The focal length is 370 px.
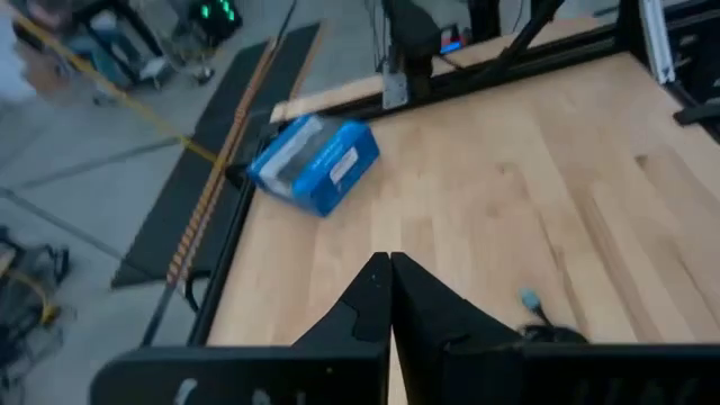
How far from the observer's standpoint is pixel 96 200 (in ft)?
9.33

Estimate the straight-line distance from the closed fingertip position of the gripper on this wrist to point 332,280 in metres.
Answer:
0.44

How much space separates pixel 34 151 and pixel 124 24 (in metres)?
1.80

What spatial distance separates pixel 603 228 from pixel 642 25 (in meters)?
0.36

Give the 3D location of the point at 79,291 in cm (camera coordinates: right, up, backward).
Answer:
(-172.4, -52.2, -219.1)

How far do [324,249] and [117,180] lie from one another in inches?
119.96

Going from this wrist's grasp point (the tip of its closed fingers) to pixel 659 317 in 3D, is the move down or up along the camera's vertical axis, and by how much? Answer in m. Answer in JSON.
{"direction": "down", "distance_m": 0.093}

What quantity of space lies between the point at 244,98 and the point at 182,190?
1027 mm

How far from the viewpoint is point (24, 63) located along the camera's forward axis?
4.80 meters

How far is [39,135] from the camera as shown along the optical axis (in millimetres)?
4384

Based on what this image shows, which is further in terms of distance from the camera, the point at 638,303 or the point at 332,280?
the point at 332,280

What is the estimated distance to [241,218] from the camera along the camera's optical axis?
685 mm

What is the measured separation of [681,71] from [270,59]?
3.33 meters

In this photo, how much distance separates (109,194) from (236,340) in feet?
9.65

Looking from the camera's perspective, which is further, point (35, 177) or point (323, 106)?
point (35, 177)

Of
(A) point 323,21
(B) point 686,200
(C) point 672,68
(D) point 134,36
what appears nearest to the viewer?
(B) point 686,200

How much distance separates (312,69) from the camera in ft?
9.74

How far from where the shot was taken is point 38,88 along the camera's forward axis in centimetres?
499.5

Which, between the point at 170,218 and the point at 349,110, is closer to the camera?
the point at 349,110

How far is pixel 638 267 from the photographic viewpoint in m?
0.40

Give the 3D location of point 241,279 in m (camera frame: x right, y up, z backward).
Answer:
(-0.200, -0.121, -0.597)

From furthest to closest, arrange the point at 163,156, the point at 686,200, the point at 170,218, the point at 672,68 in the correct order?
the point at 163,156 > the point at 170,218 > the point at 672,68 > the point at 686,200

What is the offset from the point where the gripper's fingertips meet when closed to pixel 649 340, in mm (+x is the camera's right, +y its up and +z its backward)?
(270, -112, -242)

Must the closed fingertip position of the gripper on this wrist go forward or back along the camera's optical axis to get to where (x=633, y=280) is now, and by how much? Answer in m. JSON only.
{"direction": "forward", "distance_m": 0.281}

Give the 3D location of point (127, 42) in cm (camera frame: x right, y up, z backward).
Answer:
(-261.9, 182.5, -401.3)

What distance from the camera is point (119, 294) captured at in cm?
203.6

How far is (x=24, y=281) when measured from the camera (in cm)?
241.3
